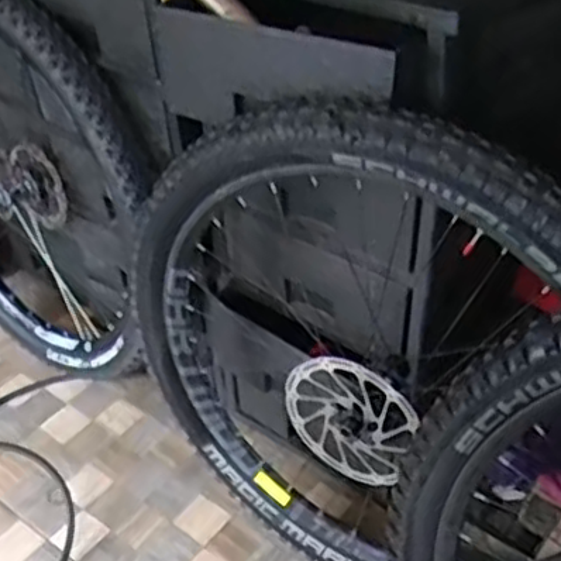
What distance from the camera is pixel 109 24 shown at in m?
1.082

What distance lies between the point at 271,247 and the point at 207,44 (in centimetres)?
30.9

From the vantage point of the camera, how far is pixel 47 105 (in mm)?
1274

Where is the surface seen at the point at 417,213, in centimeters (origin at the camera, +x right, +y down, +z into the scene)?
(15.3, -7.4, 91.5)

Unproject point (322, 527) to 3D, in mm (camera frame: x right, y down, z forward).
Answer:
(58, 346, 1149)

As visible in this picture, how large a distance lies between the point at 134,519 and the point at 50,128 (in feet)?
2.048

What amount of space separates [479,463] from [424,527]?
0.097 meters

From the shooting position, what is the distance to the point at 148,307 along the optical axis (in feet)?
3.499

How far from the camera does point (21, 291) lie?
165.4 centimetres

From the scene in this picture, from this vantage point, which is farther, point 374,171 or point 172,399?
point 172,399

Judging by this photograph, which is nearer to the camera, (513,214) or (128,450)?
(513,214)

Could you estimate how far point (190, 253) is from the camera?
1.012 metres

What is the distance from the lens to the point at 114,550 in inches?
48.58

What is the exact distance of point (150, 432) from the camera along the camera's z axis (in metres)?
1.428

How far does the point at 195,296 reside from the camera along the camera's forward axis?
1.067m

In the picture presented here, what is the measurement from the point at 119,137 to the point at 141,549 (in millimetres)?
606

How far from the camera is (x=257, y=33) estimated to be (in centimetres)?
85.5

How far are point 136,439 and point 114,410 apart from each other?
0.243ft

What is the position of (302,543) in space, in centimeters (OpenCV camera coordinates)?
(3.1, 37.1, 116.0)

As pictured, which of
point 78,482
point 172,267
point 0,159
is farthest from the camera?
point 0,159

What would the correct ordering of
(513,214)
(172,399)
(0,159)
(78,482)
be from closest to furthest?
(513,214) < (172,399) < (78,482) < (0,159)

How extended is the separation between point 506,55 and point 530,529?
69.7cm

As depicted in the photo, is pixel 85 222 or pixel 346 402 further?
pixel 85 222
